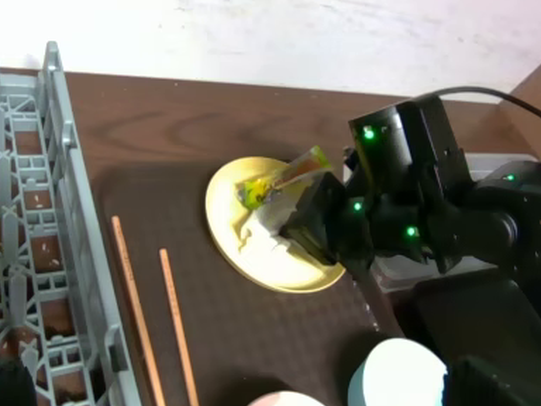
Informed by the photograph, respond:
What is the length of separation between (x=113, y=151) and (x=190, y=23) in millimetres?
193

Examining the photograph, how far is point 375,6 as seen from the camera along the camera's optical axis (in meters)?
0.672

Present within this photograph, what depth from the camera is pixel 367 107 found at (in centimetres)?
80.8

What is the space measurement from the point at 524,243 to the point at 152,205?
342 mm

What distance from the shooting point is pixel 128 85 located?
1.928 feet

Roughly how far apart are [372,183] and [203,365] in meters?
0.219

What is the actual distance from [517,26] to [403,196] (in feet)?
2.120

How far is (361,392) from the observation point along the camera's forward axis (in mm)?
432

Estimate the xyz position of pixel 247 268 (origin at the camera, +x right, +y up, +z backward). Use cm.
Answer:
(-2.6, -7.0, -48.6)

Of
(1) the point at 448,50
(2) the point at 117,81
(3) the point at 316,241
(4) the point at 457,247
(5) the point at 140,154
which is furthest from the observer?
(1) the point at 448,50

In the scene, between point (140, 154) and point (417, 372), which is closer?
point (417, 372)

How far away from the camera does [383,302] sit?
0.543 m

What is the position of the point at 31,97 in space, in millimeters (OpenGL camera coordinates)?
(-258, 114, -477)

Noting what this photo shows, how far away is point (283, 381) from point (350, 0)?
504 millimetres

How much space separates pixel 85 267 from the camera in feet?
1.121

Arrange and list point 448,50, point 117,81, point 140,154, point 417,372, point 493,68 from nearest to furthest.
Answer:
point 417,372
point 140,154
point 117,81
point 448,50
point 493,68

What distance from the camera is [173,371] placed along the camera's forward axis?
0.391m

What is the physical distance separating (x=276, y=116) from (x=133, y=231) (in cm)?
31.2

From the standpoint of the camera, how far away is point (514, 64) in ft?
3.102

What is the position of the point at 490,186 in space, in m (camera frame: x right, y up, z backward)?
(0.150, 0.011, -0.327)

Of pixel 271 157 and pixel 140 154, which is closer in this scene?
pixel 140 154

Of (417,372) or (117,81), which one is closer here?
(417,372)

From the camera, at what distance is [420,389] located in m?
0.477
